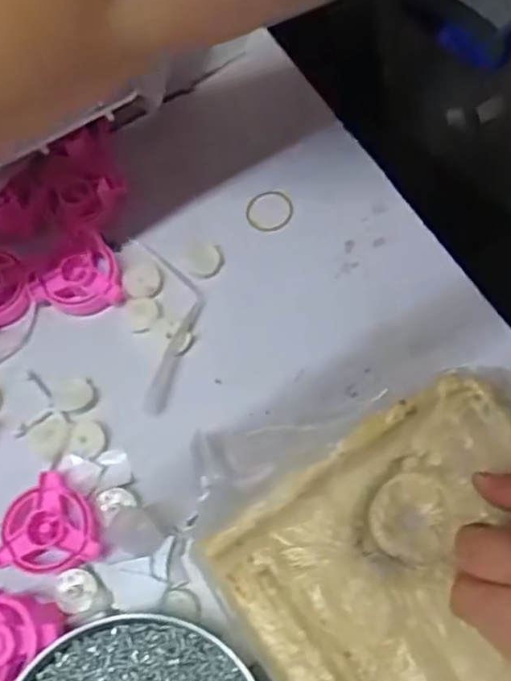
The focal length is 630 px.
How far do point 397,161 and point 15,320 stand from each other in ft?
2.215

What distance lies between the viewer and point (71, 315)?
41.0 centimetres

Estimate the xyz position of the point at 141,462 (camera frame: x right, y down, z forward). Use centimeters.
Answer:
(-6.4, 7.1, 36.3)

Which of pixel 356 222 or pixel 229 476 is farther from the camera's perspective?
pixel 356 222

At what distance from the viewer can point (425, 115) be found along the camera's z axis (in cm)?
86.7

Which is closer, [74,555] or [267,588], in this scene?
[267,588]

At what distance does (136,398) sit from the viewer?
0.383 metres

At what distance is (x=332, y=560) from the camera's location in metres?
0.305

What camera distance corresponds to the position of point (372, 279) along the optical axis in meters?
0.399

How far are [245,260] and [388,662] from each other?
25.2 centimetres

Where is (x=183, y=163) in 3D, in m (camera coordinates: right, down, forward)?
(-0.047, -0.118, 0.461)

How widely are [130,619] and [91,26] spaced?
270 mm

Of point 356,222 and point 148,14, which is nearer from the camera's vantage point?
point 148,14

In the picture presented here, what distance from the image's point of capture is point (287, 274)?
1.339ft

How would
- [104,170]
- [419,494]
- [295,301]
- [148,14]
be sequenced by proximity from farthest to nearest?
1. [104,170]
2. [295,301]
3. [419,494]
4. [148,14]

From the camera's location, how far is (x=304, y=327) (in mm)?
392

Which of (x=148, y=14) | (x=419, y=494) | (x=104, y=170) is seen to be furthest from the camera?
(x=104, y=170)

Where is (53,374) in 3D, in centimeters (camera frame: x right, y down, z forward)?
(-12.0, 2.3, 39.5)

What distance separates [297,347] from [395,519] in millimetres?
120

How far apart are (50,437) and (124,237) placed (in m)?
0.137

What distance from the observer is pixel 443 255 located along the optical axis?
1.303 ft

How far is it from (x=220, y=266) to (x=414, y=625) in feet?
0.796

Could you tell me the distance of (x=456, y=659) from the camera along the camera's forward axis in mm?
278
